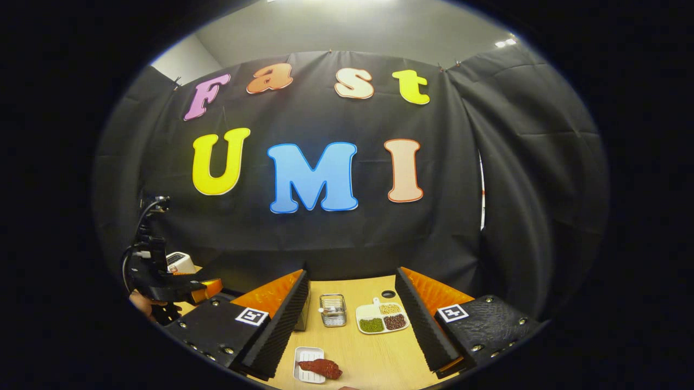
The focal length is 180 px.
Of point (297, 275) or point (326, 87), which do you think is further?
point (326, 87)

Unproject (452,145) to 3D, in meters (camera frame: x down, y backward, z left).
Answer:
(-0.285, -0.719, -0.526)

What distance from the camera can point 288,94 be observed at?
0.630 meters

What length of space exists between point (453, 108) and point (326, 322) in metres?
1.220

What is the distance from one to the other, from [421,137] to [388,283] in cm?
74.9

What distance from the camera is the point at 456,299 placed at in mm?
76

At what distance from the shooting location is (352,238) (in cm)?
68.2

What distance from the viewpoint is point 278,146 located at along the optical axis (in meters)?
0.630

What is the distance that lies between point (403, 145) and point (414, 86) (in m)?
0.452

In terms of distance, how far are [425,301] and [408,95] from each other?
956 mm

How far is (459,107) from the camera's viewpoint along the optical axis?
70.4 centimetres

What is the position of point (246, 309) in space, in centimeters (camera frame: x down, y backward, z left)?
(7.2, -6.4, 5.7)

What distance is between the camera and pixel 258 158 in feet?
2.026

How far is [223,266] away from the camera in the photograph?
0.582 m

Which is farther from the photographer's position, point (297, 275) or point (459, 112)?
point (459, 112)

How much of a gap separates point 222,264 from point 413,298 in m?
0.836

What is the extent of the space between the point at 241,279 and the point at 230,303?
773 millimetres

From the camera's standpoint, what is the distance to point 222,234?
591 millimetres

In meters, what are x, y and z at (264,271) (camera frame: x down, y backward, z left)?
(0.375, -0.624, 0.358)

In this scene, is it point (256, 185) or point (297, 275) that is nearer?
point (297, 275)

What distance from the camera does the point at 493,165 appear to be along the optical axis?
0.601 meters
